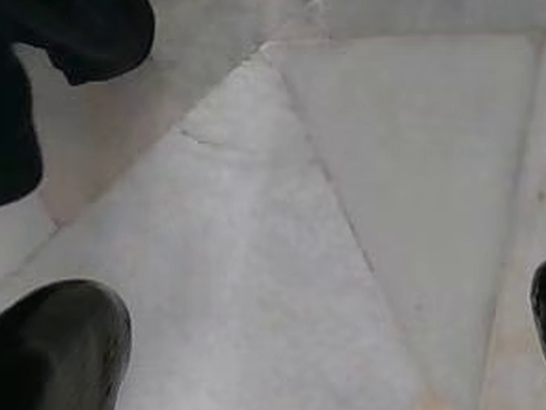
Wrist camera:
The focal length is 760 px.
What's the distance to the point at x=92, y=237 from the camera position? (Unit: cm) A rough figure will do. 59cm
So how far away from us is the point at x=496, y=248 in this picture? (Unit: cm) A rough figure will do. 63cm
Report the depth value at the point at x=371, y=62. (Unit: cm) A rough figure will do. 61cm
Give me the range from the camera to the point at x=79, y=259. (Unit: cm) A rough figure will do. 59cm
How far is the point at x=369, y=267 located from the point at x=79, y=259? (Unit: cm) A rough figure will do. 23cm
